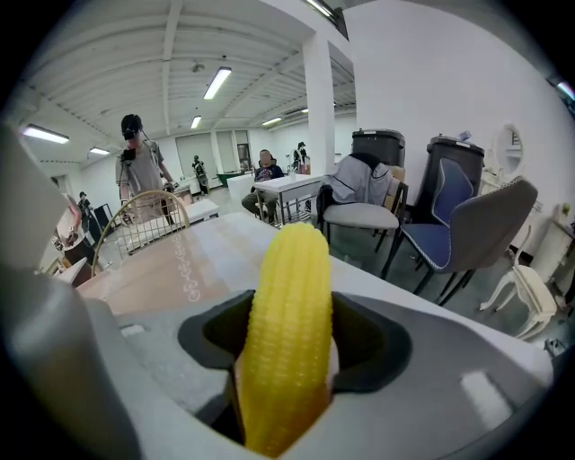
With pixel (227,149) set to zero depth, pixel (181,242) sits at -15ft.
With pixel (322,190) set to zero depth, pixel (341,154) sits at 12ft.
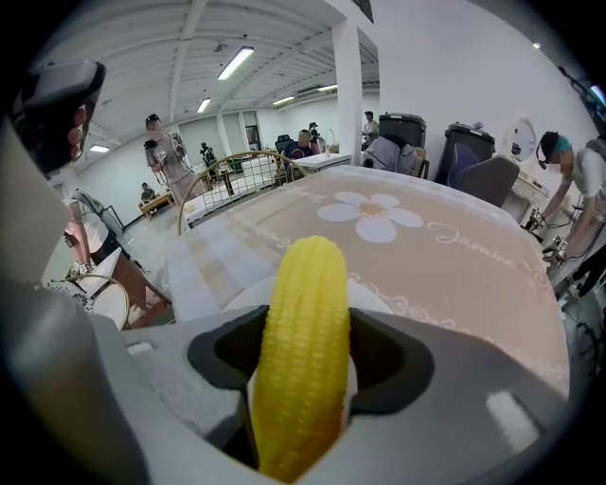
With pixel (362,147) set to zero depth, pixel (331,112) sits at 5ft.
